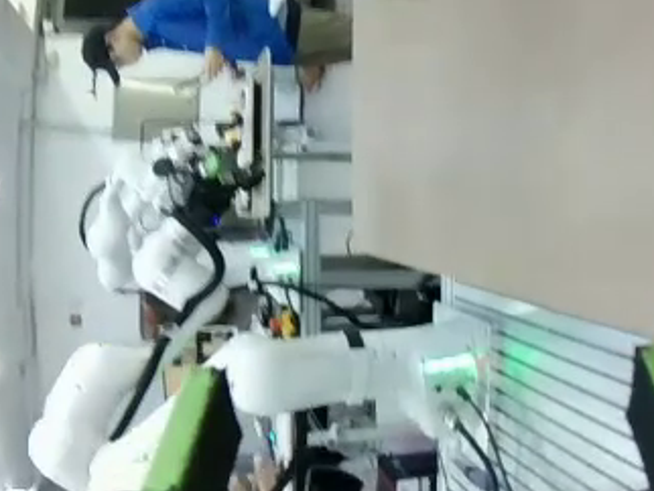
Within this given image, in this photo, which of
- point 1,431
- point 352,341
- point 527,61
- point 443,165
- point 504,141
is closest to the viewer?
point 527,61

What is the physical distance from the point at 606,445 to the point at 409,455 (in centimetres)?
182.8

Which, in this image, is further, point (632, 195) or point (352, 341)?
point (352, 341)

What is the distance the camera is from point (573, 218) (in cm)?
59.5

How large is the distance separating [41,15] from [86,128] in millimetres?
1009

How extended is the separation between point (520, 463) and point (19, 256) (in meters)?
5.309

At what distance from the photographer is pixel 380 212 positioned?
1170mm

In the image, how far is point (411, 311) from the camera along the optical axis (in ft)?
9.199

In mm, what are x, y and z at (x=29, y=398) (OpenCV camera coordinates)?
(-2462, 1300, 5661)

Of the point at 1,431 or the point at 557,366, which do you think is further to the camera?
the point at 1,431

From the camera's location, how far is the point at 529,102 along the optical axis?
26.13 inches

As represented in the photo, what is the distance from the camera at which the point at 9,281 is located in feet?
17.141

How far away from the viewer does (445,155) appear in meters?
0.886

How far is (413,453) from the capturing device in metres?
2.545

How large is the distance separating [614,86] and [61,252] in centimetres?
596.0

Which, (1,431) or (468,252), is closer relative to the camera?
(468,252)

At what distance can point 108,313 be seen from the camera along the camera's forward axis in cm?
611.5

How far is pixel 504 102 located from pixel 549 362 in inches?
14.69

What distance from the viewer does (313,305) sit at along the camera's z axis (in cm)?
257.4

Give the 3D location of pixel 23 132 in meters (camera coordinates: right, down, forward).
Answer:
(-2.490, -0.864, 5.589)

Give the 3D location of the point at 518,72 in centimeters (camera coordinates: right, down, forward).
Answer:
(18.7, -16.9, 68.5)

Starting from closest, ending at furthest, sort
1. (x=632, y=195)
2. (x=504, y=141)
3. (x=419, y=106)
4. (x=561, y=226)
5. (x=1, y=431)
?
(x=632, y=195)
(x=561, y=226)
(x=504, y=141)
(x=419, y=106)
(x=1, y=431)

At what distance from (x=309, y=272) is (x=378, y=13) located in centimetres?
153.5
